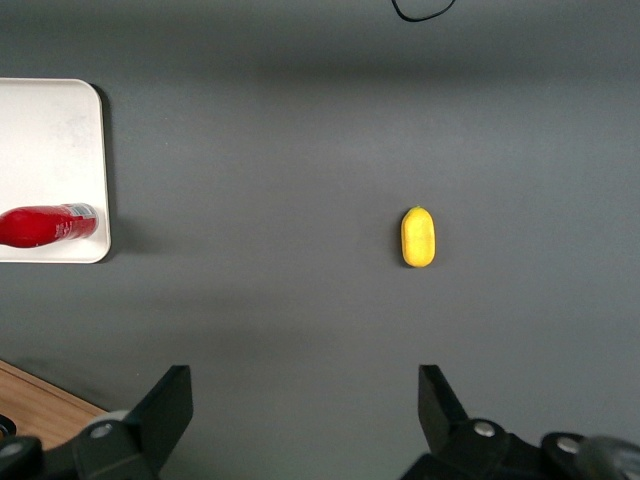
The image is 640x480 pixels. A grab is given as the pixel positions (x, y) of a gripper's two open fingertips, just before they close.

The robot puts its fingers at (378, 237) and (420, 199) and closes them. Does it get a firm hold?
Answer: No

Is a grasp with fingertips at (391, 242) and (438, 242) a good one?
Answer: Yes

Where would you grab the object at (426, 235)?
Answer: [[393, 237], [435, 234]]

